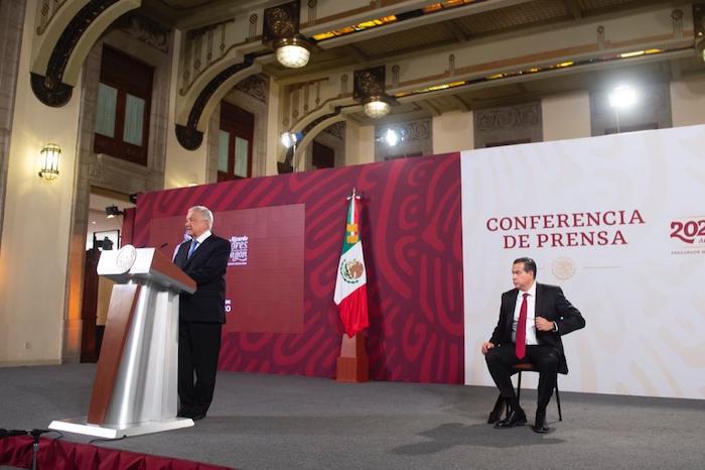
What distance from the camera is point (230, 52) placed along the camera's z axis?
30.3ft

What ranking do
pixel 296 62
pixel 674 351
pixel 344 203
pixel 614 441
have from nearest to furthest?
pixel 614 441 → pixel 674 351 → pixel 344 203 → pixel 296 62

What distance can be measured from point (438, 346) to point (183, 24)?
672 cm

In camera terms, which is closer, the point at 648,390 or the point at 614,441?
the point at 614,441

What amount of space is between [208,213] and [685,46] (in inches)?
318

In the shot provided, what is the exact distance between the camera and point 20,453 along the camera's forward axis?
2.86 metres

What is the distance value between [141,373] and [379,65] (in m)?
8.60

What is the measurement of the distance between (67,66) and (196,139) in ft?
7.88

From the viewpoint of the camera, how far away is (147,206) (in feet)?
26.3

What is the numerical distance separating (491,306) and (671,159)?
6.69ft

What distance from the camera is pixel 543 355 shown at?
11.2ft

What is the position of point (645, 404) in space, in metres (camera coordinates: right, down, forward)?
(2.23, 1.29, 4.54)

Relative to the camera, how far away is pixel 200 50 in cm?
960

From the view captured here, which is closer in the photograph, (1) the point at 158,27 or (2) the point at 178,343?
(2) the point at 178,343

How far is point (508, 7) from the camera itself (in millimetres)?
8977

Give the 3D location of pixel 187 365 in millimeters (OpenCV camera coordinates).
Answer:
(-982, 778, 3555)

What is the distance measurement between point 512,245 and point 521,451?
10.2 feet

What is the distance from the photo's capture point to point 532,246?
5.58m

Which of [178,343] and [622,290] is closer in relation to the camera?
[178,343]

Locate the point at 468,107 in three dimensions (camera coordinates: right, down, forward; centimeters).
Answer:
(234, -257, 1201)

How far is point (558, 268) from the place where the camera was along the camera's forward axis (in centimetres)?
546

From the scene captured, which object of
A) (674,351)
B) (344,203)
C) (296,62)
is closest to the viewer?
(674,351)

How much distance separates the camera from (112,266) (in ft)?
10.1
